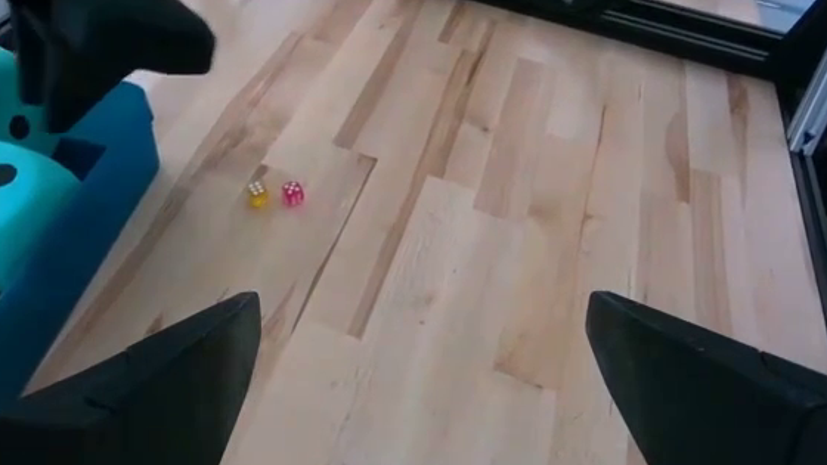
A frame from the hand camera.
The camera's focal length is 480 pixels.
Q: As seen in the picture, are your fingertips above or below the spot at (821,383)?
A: The fingertips appear above the spot at (821,383) in the picture.
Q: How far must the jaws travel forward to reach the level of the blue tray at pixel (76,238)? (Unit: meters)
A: The blue tray at pixel (76,238) is 0.176 meters ahead.
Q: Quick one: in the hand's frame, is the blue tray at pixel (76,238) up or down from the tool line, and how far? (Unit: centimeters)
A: The TCP, moving up or down in the gripper's frame to center on the blue tray at pixel (76,238), needs to go 5.2 centimeters down.
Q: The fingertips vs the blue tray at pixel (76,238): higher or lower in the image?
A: In the image, the fingertips appear lower than the blue tray at pixel (76,238).
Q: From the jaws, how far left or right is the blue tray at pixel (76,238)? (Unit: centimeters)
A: Roughly 20.1 centimeters to the left.
